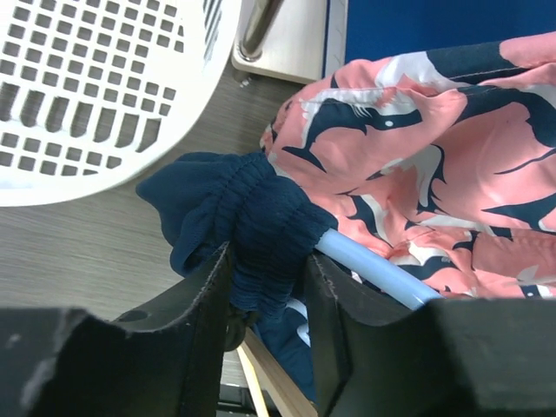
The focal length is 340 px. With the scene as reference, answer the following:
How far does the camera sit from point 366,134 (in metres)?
0.23

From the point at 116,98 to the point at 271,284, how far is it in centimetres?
35.8

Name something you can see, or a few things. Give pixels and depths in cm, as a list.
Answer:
- navy shorts (252, 217): 15.7 cm

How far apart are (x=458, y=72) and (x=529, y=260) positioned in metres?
0.24

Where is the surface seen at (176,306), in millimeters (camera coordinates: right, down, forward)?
(-25, 24, 84)

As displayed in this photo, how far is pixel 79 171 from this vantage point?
39.4 centimetres

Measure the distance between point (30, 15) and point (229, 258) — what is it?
444 millimetres

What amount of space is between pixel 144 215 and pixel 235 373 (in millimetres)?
233

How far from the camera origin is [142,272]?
41.4cm

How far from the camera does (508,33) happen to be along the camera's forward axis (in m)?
0.45

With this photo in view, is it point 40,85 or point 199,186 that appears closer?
point 199,186

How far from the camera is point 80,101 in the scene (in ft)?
1.32

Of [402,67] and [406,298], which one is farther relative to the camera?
[402,67]

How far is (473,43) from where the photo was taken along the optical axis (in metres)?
0.43

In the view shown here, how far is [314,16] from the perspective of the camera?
17.99 inches

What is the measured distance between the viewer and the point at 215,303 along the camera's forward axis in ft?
0.34

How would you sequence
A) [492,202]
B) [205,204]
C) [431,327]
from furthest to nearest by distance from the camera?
[492,202], [205,204], [431,327]

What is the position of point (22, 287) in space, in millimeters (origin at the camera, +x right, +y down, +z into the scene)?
(-287, 86, 376)
